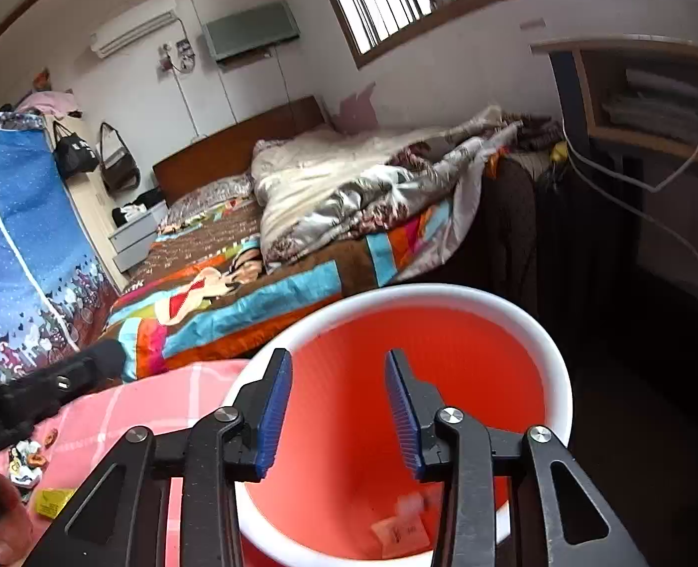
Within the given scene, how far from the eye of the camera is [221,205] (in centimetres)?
182.9

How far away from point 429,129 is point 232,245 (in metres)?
0.864

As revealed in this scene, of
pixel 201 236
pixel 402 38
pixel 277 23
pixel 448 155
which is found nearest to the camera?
pixel 448 155

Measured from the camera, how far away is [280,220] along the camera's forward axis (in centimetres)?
76.7

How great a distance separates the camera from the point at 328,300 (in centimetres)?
58.1

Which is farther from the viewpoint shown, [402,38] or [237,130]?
[237,130]

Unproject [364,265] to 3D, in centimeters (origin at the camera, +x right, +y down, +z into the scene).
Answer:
(3.0, -3.5, 59.2)

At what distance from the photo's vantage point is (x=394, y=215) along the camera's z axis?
594 millimetres

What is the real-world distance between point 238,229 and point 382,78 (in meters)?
1.083

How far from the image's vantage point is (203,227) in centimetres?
154.4

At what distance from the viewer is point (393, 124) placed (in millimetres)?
1506

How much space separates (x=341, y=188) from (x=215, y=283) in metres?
0.402

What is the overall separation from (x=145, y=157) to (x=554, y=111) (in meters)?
2.656

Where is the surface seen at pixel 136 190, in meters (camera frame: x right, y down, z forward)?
(-1.748, -0.769, 2.002)

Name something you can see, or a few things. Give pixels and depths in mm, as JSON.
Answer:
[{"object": "pink-clothed desk", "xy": [148, 394], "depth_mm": 258}, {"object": "red bin", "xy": [511, 314], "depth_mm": 233}]

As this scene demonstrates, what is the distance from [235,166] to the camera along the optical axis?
2.116m

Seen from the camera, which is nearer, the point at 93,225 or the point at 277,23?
the point at 93,225

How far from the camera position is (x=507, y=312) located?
0.780 feet
